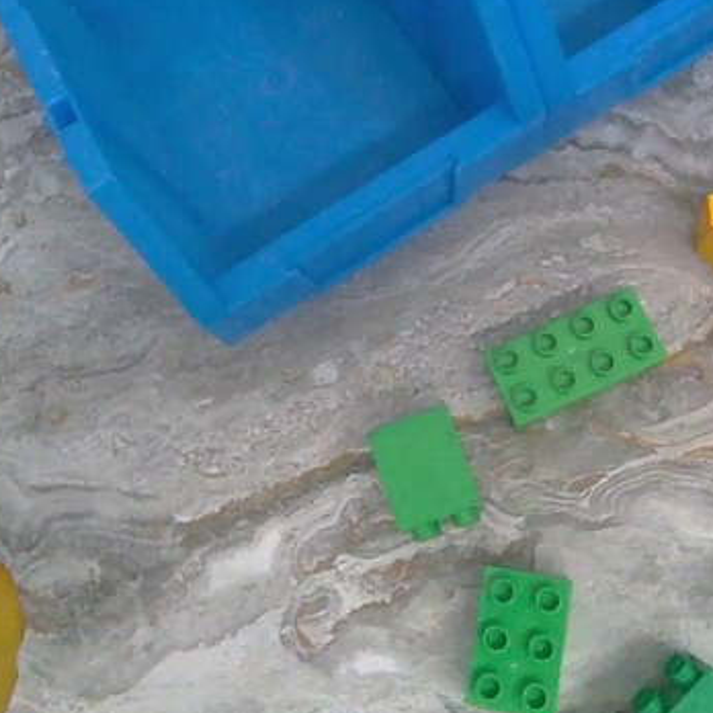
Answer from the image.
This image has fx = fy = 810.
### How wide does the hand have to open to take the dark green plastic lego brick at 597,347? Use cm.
About 3.2 cm.

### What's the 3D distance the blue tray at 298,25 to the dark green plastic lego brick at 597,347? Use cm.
Just about 21.2 cm.

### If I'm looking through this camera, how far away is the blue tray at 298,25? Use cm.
The blue tray at 298,25 sits about 38.8 cm away.

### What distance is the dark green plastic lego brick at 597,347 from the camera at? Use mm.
The depth is 309 mm.

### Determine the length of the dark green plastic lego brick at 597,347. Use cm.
6.3 cm or so.

